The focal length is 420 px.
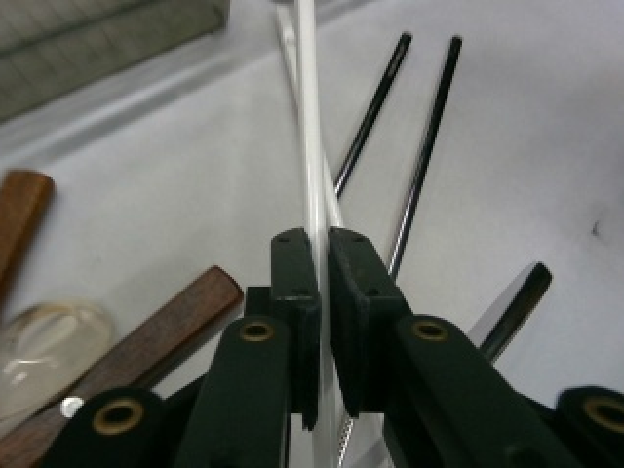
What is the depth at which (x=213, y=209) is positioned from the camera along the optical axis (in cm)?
16.5

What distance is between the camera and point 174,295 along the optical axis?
0.146 metres

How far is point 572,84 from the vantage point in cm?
26.5

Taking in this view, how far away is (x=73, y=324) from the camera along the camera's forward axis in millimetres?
132

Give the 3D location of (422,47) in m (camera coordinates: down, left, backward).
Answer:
(-0.106, -0.062, -0.245)

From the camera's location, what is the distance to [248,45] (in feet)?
0.692

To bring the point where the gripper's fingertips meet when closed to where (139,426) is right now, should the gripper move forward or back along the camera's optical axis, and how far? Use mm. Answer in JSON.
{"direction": "back", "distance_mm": 58}

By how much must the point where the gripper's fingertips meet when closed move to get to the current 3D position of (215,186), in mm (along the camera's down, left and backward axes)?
(-26, 42, -57)

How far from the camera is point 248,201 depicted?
0.561 ft

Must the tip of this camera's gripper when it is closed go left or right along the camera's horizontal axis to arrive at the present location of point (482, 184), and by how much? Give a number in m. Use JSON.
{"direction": "right", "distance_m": 0.080}

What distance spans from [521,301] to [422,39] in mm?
157

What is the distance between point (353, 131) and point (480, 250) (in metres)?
0.079

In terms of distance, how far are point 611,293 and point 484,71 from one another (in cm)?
13.5

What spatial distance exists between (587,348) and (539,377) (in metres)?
0.030

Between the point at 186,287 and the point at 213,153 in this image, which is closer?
the point at 186,287

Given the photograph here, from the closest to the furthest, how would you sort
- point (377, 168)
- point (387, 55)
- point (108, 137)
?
point (108, 137), point (377, 168), point (387, 55)

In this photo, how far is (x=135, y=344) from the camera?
0.127m

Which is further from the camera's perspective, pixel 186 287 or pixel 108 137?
pixel 108 137

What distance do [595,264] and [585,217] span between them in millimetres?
25

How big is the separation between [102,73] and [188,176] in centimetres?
5.9

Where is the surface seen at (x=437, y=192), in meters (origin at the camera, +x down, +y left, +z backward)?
(-0.019, -0.058, -0.200)

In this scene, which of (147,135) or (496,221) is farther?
(496,221)

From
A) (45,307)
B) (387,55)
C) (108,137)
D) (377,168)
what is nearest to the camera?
(45,307)

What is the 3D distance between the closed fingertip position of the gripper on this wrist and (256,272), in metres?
0.051

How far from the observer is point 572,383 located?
0.174 m

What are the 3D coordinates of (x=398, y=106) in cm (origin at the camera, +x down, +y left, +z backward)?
(-6.5, -4.4, -21.9)

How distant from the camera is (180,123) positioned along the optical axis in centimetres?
17.9
